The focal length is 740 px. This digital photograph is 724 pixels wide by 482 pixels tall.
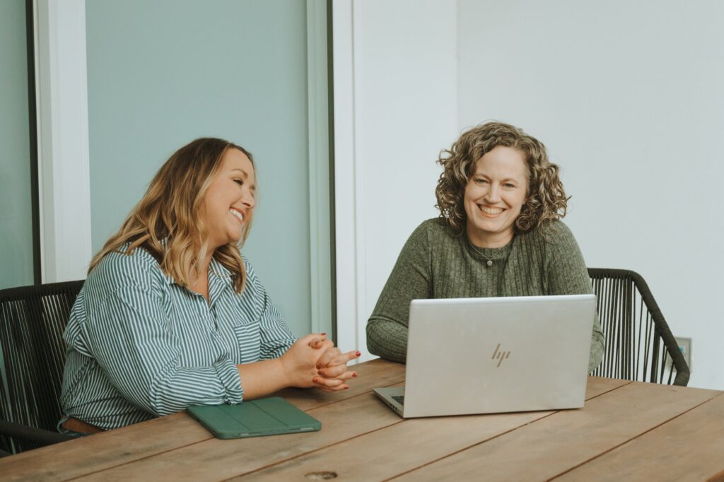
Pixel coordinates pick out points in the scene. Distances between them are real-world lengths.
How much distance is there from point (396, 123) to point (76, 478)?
268 centimetres

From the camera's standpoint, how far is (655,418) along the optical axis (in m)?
1.35

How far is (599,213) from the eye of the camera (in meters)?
3.30

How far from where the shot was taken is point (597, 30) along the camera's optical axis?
329 cm

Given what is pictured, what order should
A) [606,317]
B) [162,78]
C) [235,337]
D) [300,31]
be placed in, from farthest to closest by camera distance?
[300,31]
[162,78]
[606,317]
[235,337]

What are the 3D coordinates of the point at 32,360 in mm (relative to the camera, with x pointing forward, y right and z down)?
(1753, -777, 282)

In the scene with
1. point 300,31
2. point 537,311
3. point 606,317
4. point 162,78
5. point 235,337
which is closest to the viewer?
point 537,311

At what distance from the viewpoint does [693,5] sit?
3.00 metres

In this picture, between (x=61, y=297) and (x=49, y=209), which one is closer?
(x=61, y=297)

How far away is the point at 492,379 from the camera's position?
1.34m

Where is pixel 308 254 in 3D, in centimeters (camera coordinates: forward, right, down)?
(328, -24, 6)

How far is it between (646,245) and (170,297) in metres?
2.27

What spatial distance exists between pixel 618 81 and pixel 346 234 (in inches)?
53.6

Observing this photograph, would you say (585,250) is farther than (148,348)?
Yes

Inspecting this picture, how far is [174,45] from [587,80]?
5.91ft

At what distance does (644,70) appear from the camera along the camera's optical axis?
315 cm

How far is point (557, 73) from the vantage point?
3.43 meters

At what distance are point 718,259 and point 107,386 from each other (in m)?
2.43

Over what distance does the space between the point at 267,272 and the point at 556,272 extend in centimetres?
143

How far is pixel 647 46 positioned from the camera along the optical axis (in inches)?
124

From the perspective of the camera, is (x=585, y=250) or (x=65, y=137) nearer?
(x=65, y=137)

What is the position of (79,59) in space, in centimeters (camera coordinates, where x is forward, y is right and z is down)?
(234, -89, -57)

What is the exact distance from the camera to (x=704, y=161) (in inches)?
118
